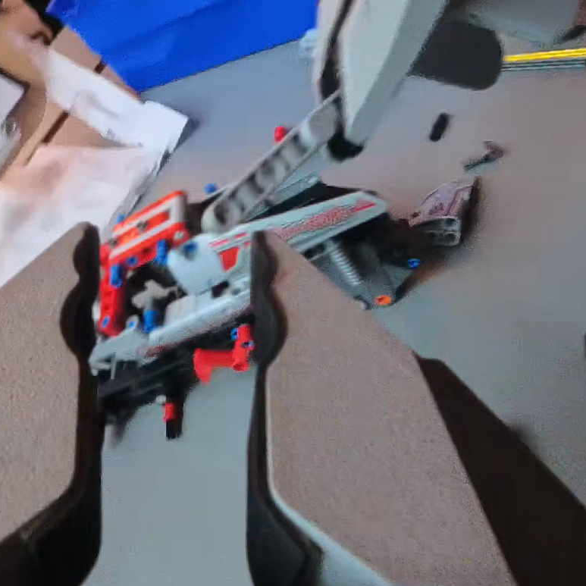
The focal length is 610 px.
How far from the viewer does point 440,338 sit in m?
0.269

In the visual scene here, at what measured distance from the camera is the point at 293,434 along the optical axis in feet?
0.268

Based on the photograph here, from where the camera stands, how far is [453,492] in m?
0.078

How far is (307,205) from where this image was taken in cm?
23.4

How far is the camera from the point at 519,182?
0.299 meters
